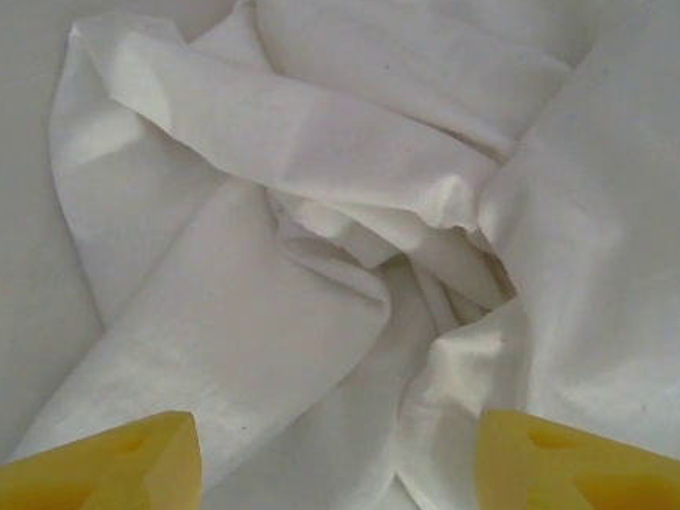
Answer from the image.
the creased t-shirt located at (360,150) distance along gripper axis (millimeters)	103
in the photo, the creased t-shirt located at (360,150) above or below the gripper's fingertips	above
